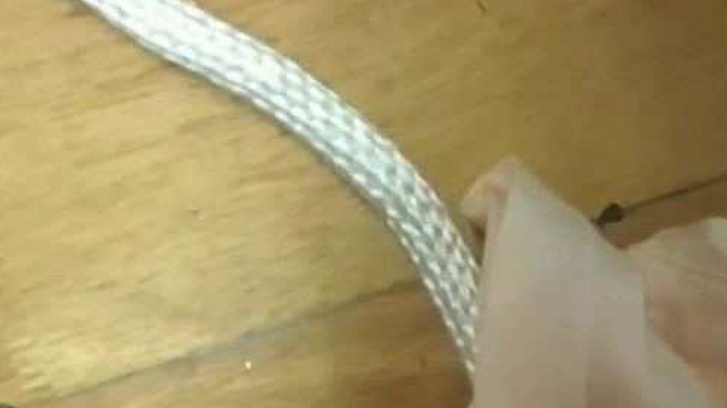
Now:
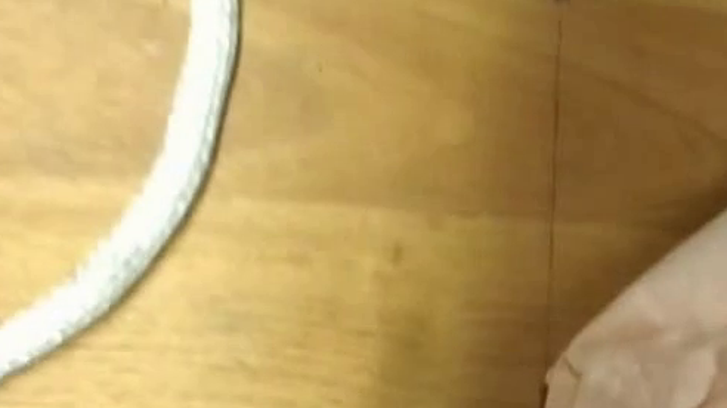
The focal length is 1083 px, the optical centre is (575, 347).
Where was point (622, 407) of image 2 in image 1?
out of view
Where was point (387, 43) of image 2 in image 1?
[688, 293]
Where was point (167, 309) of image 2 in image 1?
out of view
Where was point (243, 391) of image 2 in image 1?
out of view
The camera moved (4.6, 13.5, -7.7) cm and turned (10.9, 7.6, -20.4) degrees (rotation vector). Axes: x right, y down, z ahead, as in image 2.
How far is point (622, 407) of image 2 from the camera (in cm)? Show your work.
Match in image 1: out of view, so can't triangulate
Depth by eye: about 32.7 cm
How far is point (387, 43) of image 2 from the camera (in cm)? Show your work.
Match in image 1: (688, 293)
Lens distortion: small
Without the rotation = (688, 293) rotated by (-10.9, -7.6, 20.4) degrees = (522, 513)
Shift in y = 513 - 43 = 470 px
Pixels from centre = 513 - 347 = 166 px
Depth = (focal length * move down - pixels from centre * move ahead) / shift = (1083 * 13.5 - 166 * (-7.7)) / 470 = (14620.5 - (-1278.2)) / 470 = 15898.7 / 470 = 33.8 cm
